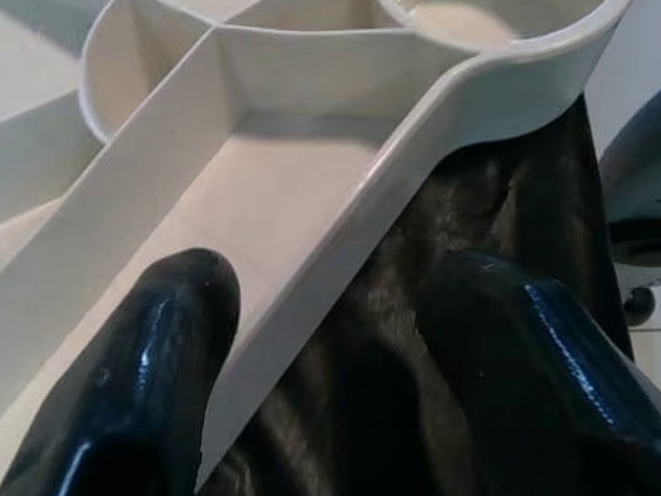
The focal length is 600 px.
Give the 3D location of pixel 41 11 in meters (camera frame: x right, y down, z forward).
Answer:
(-0.090, -0.074, 0.173)

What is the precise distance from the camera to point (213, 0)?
0.168 metres

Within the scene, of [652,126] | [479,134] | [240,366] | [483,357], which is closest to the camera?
[483,357]

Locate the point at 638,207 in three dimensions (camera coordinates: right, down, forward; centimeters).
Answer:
(22.8, -3.1, 45.5)

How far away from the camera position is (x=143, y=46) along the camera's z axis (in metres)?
0.144

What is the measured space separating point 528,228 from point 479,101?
0.099 feet

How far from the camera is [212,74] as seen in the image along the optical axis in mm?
135

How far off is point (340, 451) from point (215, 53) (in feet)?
0.298

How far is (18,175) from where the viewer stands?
0.451 feet

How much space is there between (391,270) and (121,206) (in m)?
0.061

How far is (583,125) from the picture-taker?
0.147 m

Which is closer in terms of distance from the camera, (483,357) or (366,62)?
(483,357)

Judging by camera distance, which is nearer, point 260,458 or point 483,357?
point 483,357

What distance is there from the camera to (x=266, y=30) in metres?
0.127

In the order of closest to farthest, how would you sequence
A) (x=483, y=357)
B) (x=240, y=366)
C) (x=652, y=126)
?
1. (x=483, y=357)
2. (x=240, y=366)
3. (x=652, y=126)

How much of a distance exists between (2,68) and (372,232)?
12.5 centimetres

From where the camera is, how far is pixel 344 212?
0.112 m

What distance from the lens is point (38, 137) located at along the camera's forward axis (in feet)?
0.442

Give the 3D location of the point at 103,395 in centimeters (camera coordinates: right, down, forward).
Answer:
(-2.4, 1.6, 6.1)

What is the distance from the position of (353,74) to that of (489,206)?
43mm

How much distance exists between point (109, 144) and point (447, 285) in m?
0.074

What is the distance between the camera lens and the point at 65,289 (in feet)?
0.405

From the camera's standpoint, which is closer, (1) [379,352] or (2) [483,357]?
(2) [483,357]
